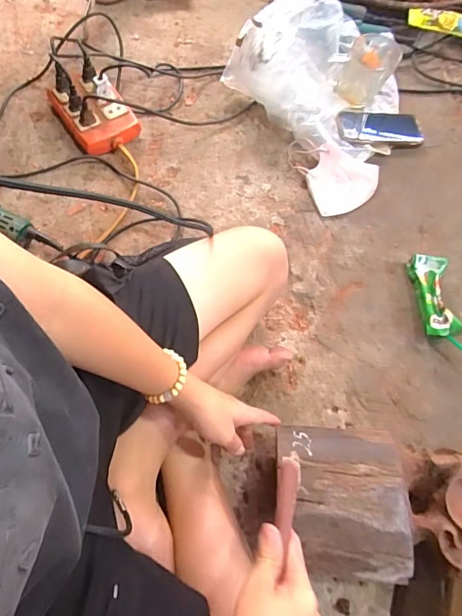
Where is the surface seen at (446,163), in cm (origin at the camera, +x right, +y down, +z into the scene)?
(35.4, -25.1, 68.4)

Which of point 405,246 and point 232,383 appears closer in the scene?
point 232,383

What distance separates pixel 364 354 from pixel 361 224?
8.12 inches

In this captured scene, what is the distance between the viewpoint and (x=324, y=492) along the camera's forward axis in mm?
431

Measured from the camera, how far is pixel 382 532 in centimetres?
42.3

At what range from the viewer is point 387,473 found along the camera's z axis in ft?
1.420

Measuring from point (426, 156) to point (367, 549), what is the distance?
0.580m

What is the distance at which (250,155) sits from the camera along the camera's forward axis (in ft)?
2.235

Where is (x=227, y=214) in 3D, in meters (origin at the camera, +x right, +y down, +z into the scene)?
(-0.008, -0.160, 0.644)

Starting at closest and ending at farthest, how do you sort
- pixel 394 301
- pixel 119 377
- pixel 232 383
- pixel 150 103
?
1. pixel 119 377
2. pixel 232 383
3. pixel 394 301
4. pixel 150 103

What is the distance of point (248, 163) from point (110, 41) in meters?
0.424

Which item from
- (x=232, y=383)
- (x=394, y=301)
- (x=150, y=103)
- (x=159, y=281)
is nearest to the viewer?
(x=159, y=281)

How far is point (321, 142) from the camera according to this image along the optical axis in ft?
2.133

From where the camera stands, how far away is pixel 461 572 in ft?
1.426

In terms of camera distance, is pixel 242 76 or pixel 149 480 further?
pixel 242 76

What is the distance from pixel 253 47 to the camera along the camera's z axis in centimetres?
63.1

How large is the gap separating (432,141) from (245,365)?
52.2cm

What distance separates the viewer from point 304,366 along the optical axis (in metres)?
0.585

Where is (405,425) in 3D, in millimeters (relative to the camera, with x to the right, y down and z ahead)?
(212, 135, 568)

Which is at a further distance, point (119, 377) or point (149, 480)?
point (149, 480)

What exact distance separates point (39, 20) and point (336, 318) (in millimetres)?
832

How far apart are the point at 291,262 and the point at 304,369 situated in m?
0.159

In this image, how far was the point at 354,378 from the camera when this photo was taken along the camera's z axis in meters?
0.583
